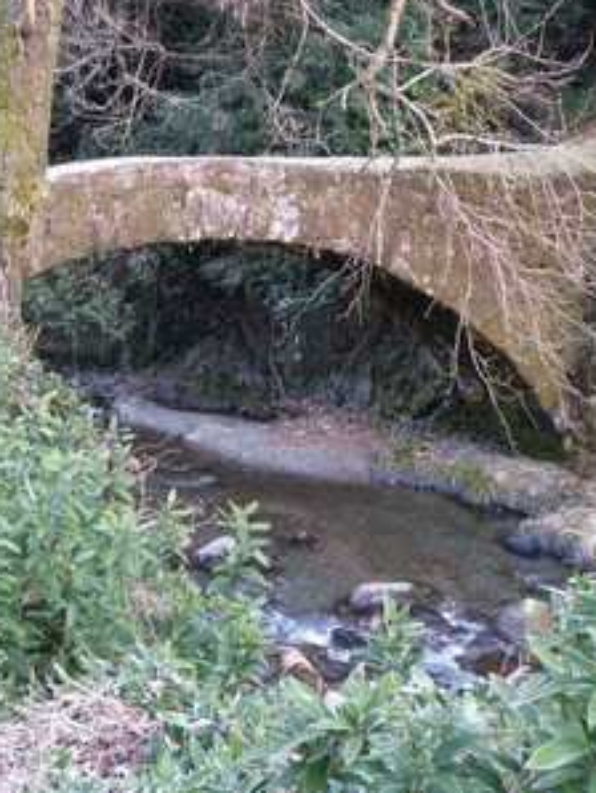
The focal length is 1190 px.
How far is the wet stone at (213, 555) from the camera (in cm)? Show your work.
Opposite edges: (194, 565), (233, 539)
Actual span ≈ 33.7 cm
Span in the image = √((233 - 194)² + (565 - 539)²) = 47 px
Depth = focal length · actual span / span in the image = 1190 · 33.7 / 47 = 853.3 cm
